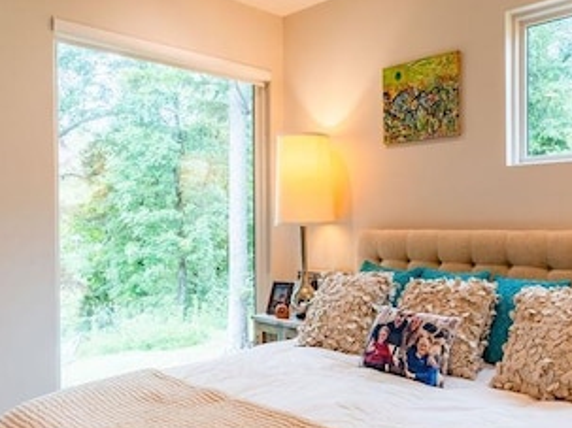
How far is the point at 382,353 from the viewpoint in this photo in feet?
6.75

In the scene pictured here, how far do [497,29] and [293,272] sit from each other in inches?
83.7

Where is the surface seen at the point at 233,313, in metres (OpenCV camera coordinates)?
(-0.32, 0.68, 3.76)

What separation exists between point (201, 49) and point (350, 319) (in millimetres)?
2016

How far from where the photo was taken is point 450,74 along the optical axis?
2.75 m

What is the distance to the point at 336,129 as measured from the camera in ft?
11.5

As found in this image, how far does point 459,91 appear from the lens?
271 centimetres

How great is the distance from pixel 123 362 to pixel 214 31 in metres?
2.10

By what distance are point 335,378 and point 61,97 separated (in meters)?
2.16

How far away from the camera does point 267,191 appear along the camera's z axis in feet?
12.8

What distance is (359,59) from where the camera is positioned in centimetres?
333

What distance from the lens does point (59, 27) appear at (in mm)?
3052

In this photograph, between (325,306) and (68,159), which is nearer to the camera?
(325,306)

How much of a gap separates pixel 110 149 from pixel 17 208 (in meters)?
0.56

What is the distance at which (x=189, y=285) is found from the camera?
140 inches

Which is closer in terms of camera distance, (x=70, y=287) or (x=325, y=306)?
(x=325, y=306)

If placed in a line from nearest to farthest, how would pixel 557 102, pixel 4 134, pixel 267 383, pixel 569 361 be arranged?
pixel 569 361 → pixel 267 383 → pixel 557 102 → pixel 4 134

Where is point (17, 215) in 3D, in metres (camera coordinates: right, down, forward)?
(-1.25, 0.01, 2.98)

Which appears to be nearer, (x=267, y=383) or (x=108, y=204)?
(x=267, y=383)

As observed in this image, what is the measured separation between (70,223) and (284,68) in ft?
5.62

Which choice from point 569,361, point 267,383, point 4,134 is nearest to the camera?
point 569,361

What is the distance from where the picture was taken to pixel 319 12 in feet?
11.8

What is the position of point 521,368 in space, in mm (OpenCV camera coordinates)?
(814, 538, 1705)
